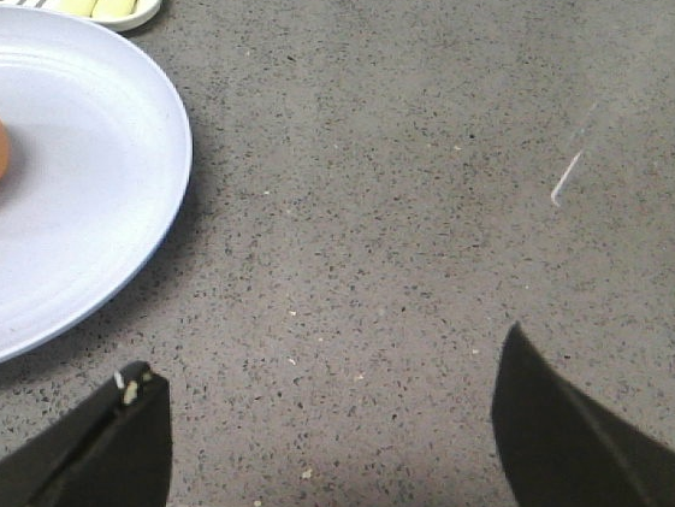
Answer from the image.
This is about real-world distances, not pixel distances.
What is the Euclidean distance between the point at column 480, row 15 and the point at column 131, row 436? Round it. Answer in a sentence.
Taking depth into account, the point at column 480, row 15 and the point at column 131, row 436 are 41 cm apart.
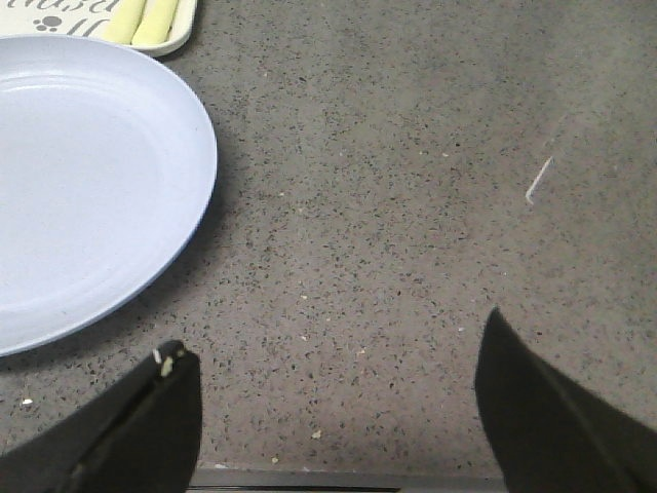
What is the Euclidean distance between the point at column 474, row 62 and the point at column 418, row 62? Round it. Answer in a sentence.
Taking depth into account, the point at column 474, row 62 and the point at column 418, row 62 are 5 cm apart.
